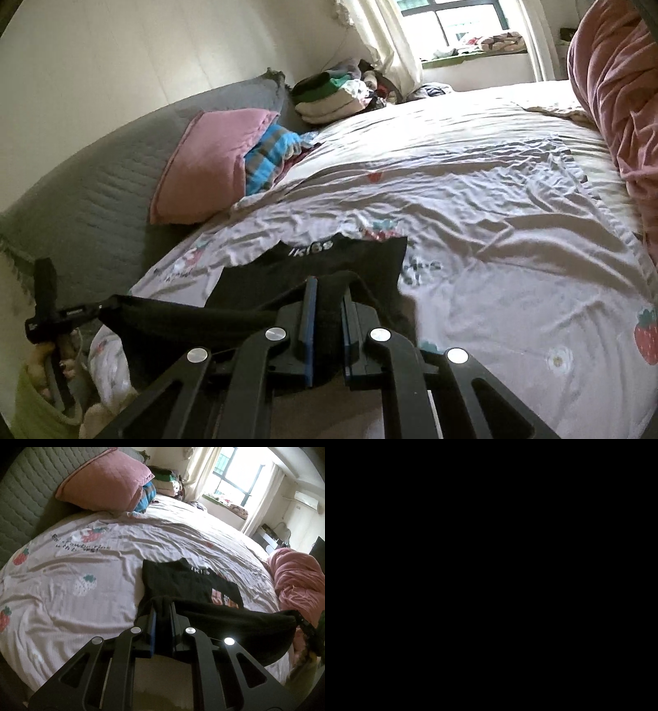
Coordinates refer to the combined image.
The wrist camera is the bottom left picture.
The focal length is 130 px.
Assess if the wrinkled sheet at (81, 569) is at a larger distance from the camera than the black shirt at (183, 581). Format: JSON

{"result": false}

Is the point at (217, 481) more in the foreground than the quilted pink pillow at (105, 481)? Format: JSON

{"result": false}

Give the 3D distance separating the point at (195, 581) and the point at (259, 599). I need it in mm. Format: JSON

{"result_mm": 392}

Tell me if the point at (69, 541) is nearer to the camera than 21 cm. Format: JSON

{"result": false}

